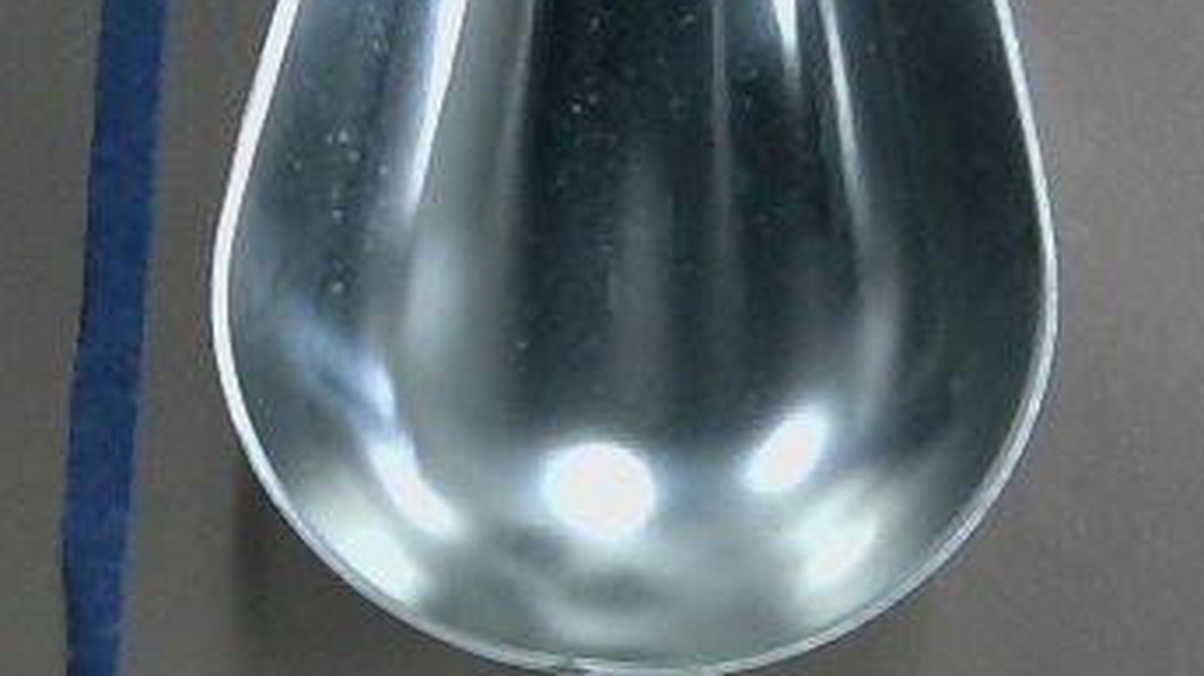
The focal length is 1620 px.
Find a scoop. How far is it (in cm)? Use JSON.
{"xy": [638, 239], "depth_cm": 21.8}
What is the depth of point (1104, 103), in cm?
23.3
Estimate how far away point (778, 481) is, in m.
0.205
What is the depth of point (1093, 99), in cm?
23.3
